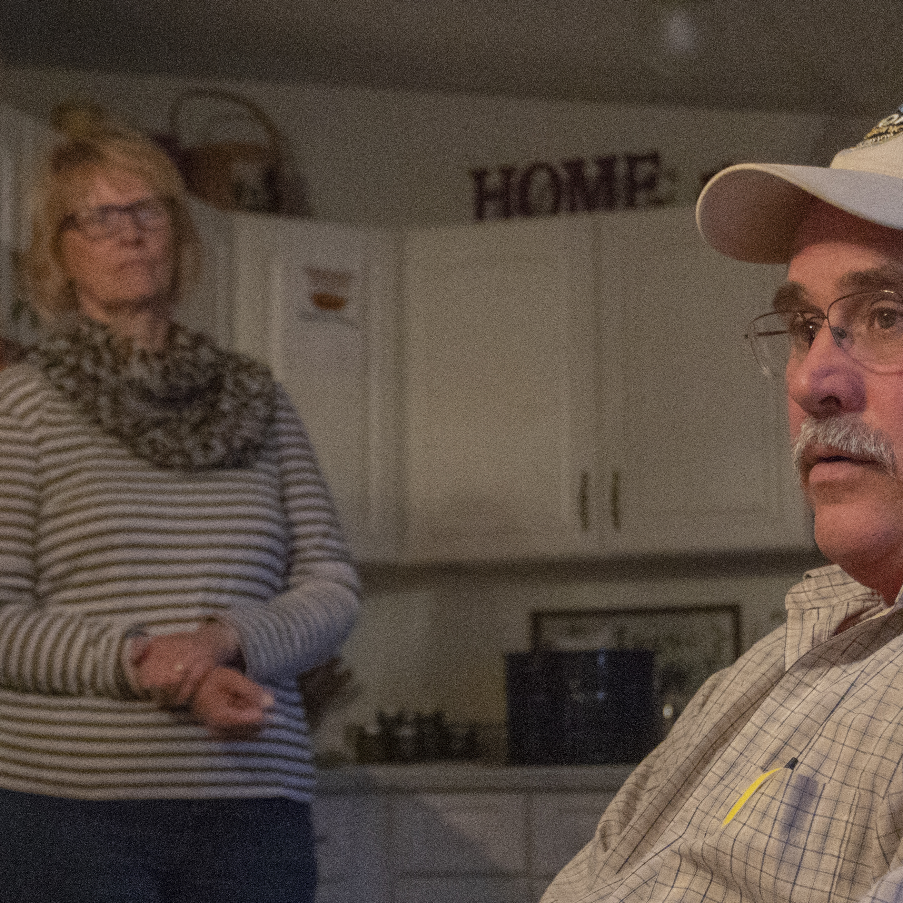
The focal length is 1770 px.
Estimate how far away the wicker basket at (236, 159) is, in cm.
410.5
